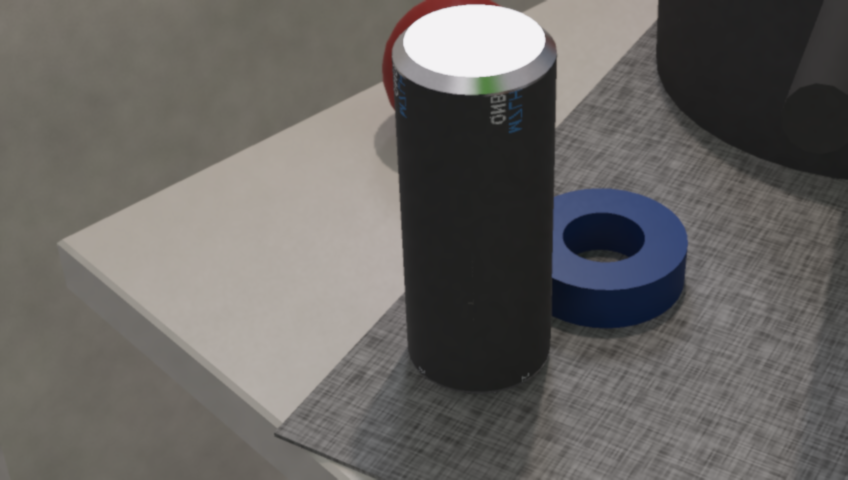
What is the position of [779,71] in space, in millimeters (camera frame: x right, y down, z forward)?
(148, -70, 628)

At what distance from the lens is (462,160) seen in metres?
0.480

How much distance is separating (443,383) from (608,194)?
117 mm

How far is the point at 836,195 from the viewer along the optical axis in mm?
636

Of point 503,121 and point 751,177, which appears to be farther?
point 751,177

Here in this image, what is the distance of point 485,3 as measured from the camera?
65.0cm

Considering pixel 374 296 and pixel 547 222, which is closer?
pixel 547 222

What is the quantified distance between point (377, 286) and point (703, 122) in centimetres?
17.7

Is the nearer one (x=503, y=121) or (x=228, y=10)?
(x=503, y=121)

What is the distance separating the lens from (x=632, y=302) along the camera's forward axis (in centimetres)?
56.7

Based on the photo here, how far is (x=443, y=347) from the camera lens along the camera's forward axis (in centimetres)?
53.3

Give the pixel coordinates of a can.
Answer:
[476, 194]

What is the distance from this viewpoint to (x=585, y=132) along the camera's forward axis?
68.0 centimetres

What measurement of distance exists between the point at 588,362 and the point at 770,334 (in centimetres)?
7.1

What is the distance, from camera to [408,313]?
543 millimetres

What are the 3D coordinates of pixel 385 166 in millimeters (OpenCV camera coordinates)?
(-17, -32, 667)

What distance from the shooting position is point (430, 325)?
530 mm

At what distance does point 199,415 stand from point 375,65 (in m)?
0.235
